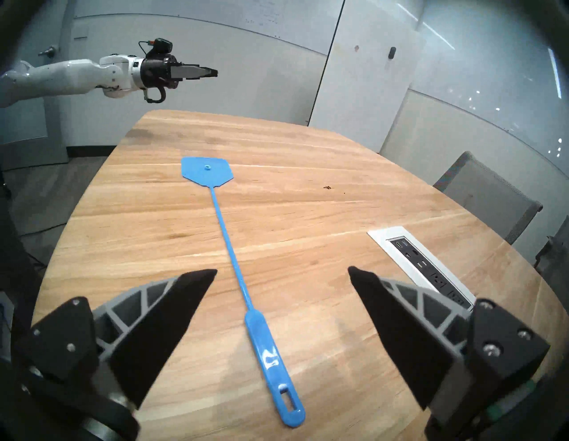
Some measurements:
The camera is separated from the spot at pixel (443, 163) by 2.26 metres.
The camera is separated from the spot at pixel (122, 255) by 0.24 metres.
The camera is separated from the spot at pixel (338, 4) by 1.71 metres.
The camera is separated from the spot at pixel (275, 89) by 2.07 metres.
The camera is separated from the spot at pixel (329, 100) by 2.15 metres.
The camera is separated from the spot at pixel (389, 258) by 0.37 metres.
